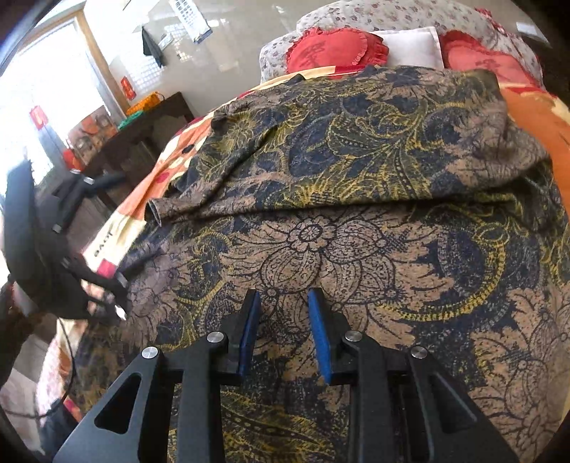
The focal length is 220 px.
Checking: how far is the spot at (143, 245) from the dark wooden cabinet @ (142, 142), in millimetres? 2267 mm
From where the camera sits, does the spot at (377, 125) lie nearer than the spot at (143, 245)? yes
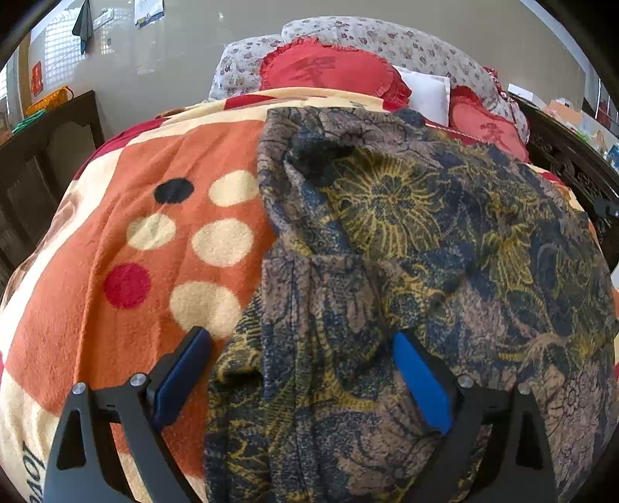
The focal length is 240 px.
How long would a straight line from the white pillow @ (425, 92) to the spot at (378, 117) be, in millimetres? 593 mm
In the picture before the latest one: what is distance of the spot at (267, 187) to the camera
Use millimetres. 188 mm
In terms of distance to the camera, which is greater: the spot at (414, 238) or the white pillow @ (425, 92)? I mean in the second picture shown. the white pillow @ (425, 92)
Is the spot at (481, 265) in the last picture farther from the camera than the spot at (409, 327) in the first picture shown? yes
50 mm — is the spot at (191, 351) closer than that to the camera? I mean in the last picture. no
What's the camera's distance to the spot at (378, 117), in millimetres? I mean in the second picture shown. 184 mm
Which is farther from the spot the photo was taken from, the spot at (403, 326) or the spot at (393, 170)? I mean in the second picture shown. the spot at (393, 170)
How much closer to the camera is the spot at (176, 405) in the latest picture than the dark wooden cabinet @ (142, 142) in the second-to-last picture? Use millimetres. 1707 mm
